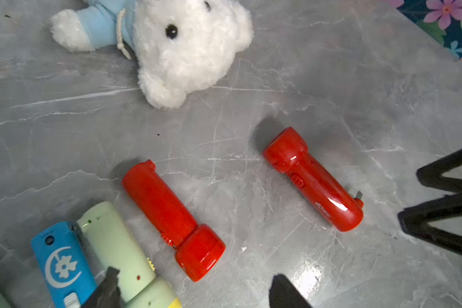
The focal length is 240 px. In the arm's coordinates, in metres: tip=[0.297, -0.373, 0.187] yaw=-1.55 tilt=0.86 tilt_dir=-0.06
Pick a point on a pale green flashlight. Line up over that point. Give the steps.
Pale green flashlight: pixel (127, 262)
Where the gripper would land: (186, 268)
Gap right in the image ≈ -0.053 m
Gap up in the image ≈ 0.005 m
Image right, in the arm's axes = (cos(yaw), sin(yaw)) = (cos(-1.55), sin(-1.55)) = (0.021, -1.000)
Image up, in the arm's axes = (-sin(yaw), cos(yaw)) = (1.000, 0.021)
Move = gap right · image right + gap up · image up = -0.053 · (0.021, -1.000) + 0.005 · (1.000, 0.021) = (0.004, 0.053) m
New position = tip + move = (0.297, -0.373) + (0.004, 0.053) = (0.301, -0.320) m
Length of the move = √(0.004² + 0.053²) = 0.053 m
Lined up before the move (within 0.02 m)? 0.053 ≥ 0.02, so no
